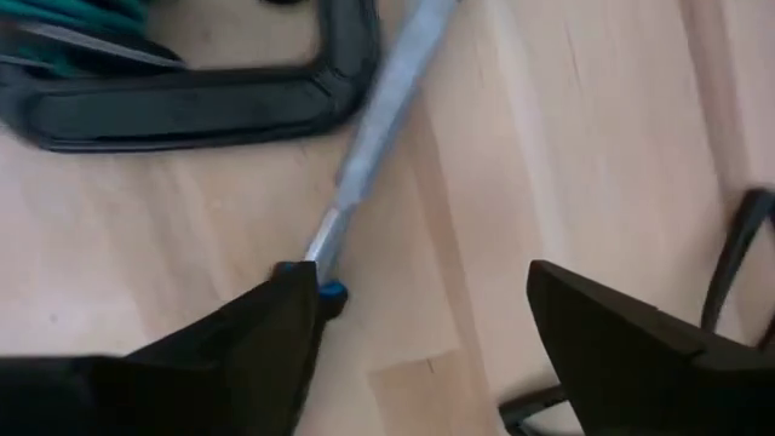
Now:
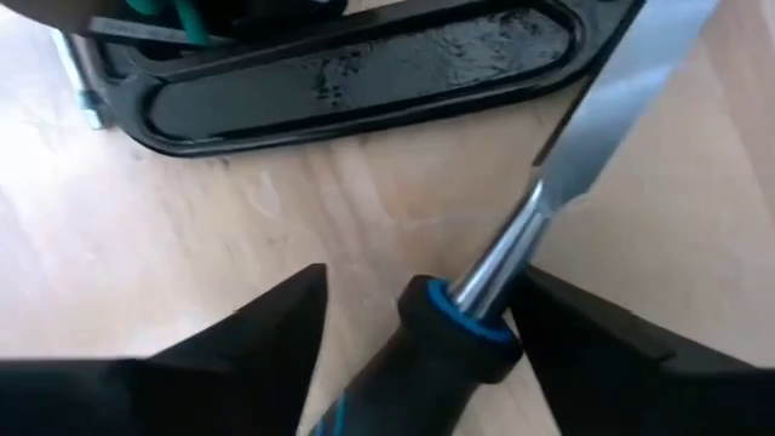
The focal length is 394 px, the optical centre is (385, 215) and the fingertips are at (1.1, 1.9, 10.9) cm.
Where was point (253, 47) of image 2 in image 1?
[113, 82]
